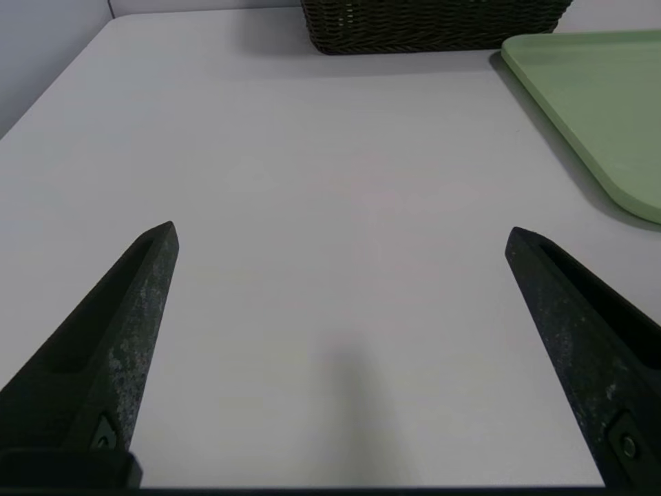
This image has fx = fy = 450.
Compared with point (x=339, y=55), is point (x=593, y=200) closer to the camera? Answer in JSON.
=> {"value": true}
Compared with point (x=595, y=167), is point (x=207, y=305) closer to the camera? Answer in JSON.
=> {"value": true}
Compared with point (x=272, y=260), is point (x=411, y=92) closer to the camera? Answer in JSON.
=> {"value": false}
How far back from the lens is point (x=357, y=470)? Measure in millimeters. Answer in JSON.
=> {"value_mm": 163}
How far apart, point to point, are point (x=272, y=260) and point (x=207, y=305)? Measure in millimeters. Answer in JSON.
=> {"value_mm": 43}
